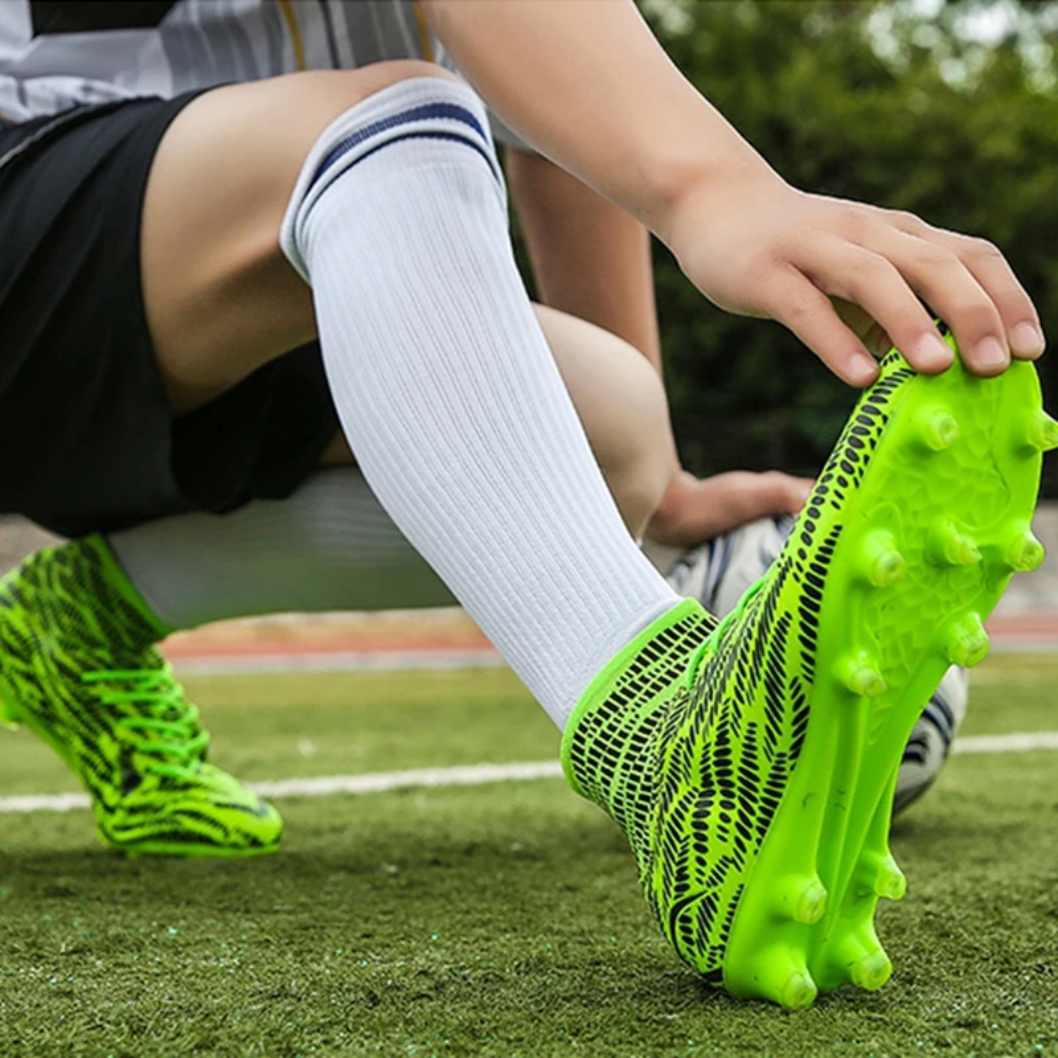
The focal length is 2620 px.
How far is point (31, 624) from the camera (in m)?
1.74
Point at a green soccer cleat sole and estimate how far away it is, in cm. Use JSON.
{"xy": [886, 659], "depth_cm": 105.7}
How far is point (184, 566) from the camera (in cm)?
172.5
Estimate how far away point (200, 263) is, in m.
1.34
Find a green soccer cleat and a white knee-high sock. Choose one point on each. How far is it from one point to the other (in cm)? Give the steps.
Green soccer cleat: pixel (816, 687), depth ≈ 105.9 cm
White knee-high sock: pixel (462, 385), depth ≈ 120.6 cm
Offset in the image plane ≈ 19.6 cm
Depth offset = 120.6 - 105.9 = 14.7 cm
Total distance = √(offset in the image plane² + depth offset²) = √(19.6² + 14.7²) = 24.5 cm
